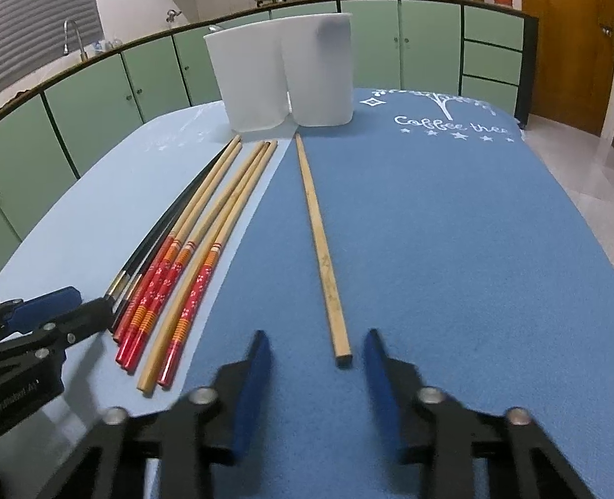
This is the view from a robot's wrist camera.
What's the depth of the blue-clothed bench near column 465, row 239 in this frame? 16.0 centimeters
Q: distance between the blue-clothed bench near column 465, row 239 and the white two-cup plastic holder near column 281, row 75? 24.5 centimeters
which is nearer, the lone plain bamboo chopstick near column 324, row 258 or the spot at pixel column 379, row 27 The lone plain bamboo chopstick near column 324, row 258
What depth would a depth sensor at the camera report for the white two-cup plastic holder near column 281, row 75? 28.2 centimeters
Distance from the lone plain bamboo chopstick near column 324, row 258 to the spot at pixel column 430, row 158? 14.4 centimeters
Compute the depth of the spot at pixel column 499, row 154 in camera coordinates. 23.1 centimeters
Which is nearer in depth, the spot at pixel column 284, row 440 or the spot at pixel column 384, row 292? The spot at pixel column 284, row 440
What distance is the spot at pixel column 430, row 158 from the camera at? 23.1 centimeters
